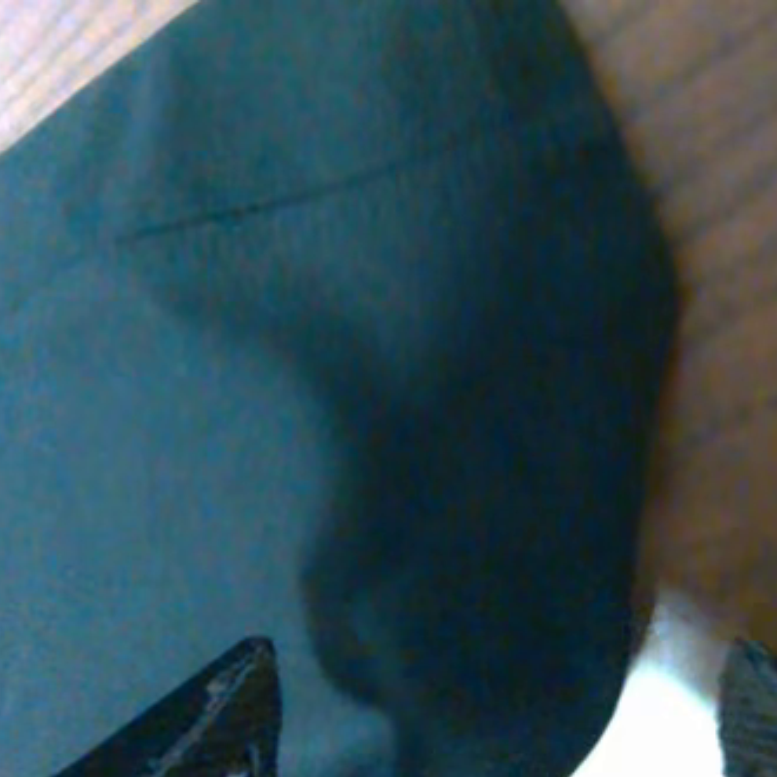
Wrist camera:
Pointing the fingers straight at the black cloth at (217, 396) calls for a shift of 4.6 cm to the left and 2.3 cm up.
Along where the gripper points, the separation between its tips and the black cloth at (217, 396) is 4.3 cm.
